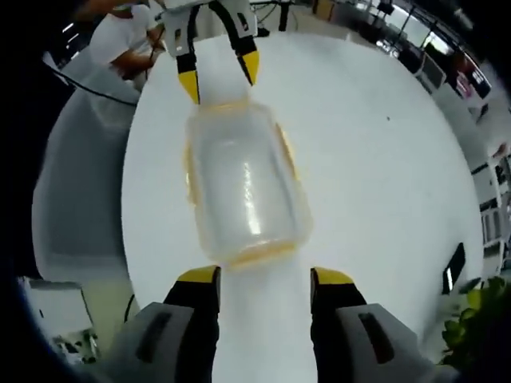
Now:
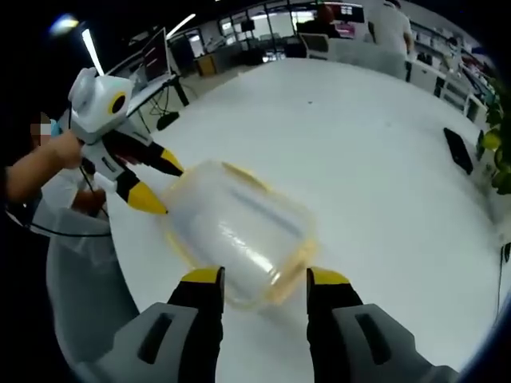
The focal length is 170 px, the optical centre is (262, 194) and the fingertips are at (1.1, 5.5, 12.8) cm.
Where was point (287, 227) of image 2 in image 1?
[292, 219]
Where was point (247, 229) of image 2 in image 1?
[262, 194]
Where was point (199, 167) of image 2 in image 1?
[256, 107]
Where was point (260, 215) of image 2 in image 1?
[281, 192]
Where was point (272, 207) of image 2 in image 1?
[292, 193]
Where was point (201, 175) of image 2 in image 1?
[255, 114]
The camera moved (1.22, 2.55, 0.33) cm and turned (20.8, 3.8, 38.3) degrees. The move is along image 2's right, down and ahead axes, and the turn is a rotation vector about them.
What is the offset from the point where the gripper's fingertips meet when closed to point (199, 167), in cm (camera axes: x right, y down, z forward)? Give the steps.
In image 1: (256, 107)
Lens distortion: too large to triangulate
Depth ≈ 31.2 cm
Right of the camera ≈ -12.3 cm
Down from the camera ≈ -5.1 cm
Offset = (right, down, depth) − fingertips = (-12.3, -5.1, 31.2) − (1.1, 5.5, 12.8) = (-13.4, -10.6, 18.4) cm
Between the fingers? no
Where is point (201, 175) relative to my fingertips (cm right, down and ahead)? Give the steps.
In image 1: (255, 114)
Lens distortion: too large to triangulate
Depth ≈ 29.4 cm
Right of the camera ≈ -11.1 cm
Down from the camera ≈ -3.5 cm
Offset = (right, down, depth) − fingertips = (-11.1, -3.5, 29.4) − (1.1, 5.5, 12.8) = (-12.2, -9.0, 16.6) cm
Between the fingers? no
